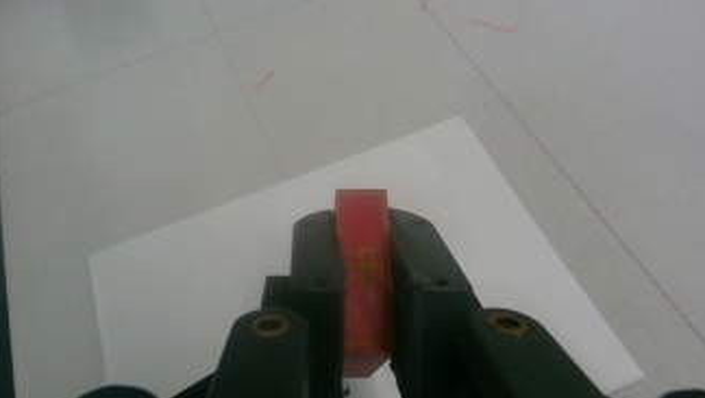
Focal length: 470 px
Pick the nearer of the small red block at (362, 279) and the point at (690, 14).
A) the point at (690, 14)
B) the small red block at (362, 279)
B) the small red block at (362, 279)
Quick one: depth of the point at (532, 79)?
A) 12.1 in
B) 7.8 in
B) 7.8 in
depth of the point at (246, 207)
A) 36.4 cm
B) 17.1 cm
B) 17.1 cm
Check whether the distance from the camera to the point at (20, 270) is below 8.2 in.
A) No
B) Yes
B) Yes
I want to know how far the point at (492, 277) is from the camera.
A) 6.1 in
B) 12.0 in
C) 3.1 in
A) 6.1 in
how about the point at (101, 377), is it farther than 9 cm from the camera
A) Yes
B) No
A) Yes
